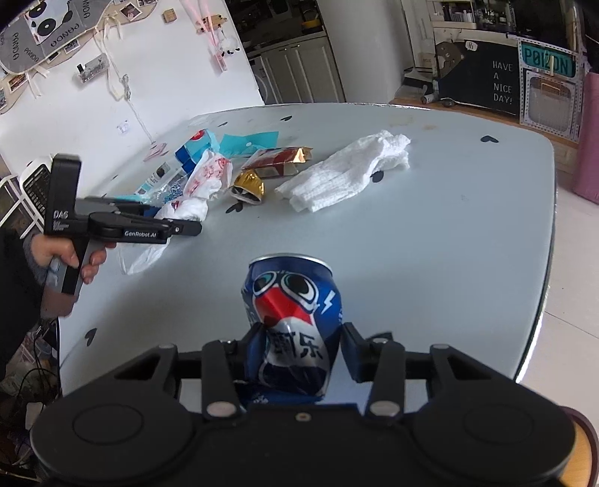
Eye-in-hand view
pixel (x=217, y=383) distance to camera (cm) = 7
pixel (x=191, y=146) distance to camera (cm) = 40
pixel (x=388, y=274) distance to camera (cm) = 21
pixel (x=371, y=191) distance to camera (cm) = 29
